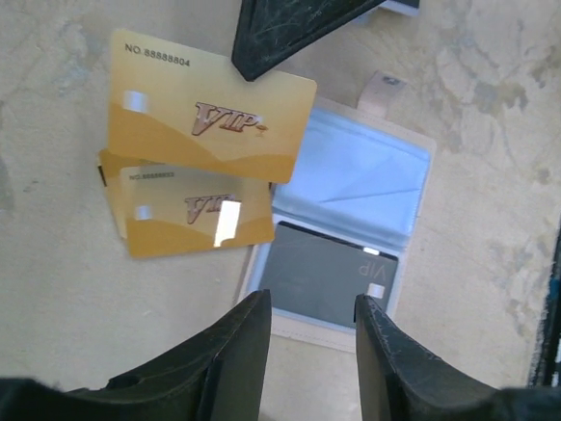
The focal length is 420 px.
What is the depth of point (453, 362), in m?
0.297
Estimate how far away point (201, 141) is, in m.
0.187
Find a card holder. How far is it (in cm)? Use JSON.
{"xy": [346, 206], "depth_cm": 27.6}
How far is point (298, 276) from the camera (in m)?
0.266
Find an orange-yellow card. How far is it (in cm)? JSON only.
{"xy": [215, 122], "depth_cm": 18.5}
